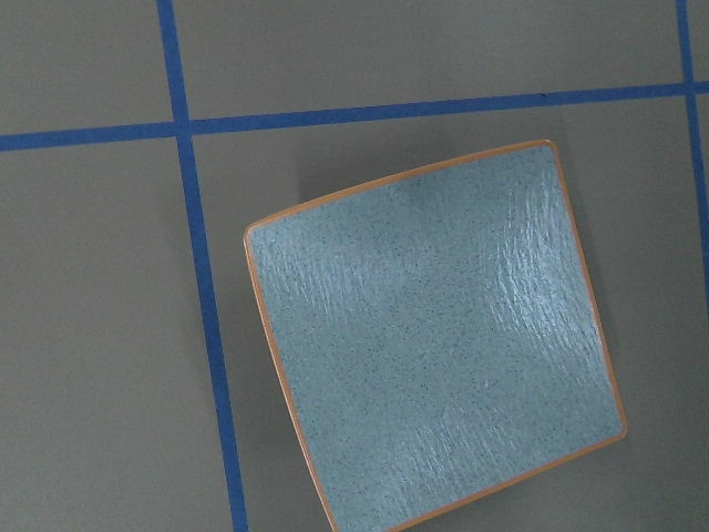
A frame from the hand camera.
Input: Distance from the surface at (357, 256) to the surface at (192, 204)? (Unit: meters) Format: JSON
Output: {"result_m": 0.120}
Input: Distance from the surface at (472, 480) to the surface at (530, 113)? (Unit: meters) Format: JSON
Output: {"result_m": 0.272}
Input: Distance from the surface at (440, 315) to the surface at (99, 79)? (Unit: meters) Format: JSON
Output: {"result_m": 0.273}
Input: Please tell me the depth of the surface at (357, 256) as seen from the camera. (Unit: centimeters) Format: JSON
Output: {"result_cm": 32.4}
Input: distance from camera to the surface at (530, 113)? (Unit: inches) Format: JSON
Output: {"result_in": 15.6}
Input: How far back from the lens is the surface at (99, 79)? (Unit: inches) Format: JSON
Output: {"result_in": 13.2}
